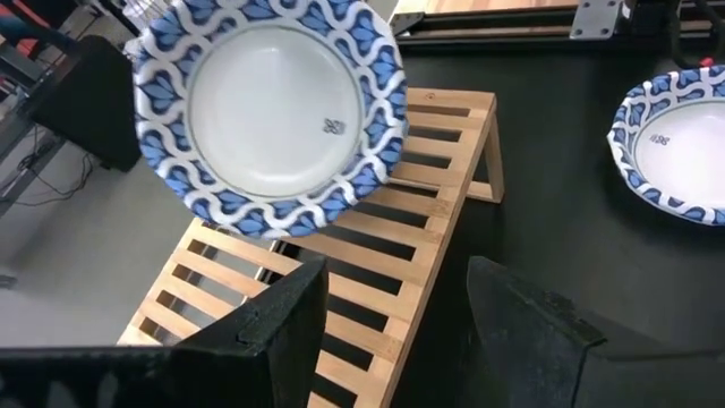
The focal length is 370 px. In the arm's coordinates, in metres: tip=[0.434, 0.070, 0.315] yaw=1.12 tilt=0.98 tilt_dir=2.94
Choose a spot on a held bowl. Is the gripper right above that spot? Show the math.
Held bowl: pixel (266, 108)
Going straight down, the gripper lands at: (487, 396)
Offset right in the picture ≈ -0.114 m
Offset up in the picture ≈ 0.177 m
Picture right, in the arm's axes = (cos(yaw), sin(yaw)) = (cos(1.12), sin(1.12)) = (0.436, 0.900)
Picture up, in the arm's axes = (-sin(yaw), cos(yaw)) = (-0.900, 0.436)
Move = offset right × picture right + offset up × picture up = -0.114 × (0.436, 0.900) + 0.177 × (-0.900, 0.436) = (-0.209, -0.025) m
Goal = tip + move = (0.434, 0.070) + (-0.209, -0.025) = (0.225, 0.045) m
Length of the move = √((-0.209)² + (-0.025)²) = 0.210 m
Lined up (within 0.02 m)? 0.210 ≥ 0.02, so no
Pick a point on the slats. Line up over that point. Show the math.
Slats: pixel (385, 261)
Going straight down, the gripper lands at: (487, 396)
Offset right in the picture ≈ -0.047 m
Offset up in the picture ≈ 0.074 m
Picture right, in the arm's axes = (cos(yaw), sin(yaw)) = (cos(1.12), sin(1.12)) = (0.436, 0.900)
Picture up, in the arm's axes = (-sin(yaw), cos(yaw)) = (-0.900, 0.436)
Move = offset right × picture right + offset up × picture up = -0.047 × (0.436, 0.900) + 0.074 × (-0.900, 0.436) = (-0.087, -0.010) m
Goal = tip + move = (0.434, 0.070) + (-0.087, -0.010) = (0.347, 0.060) m
Length of the move = √((-0.087)² + (-0.010)²) = 0.088 m
Lined up before the move (within 0.02 m)? 0.088 ≥ 0.02, so no
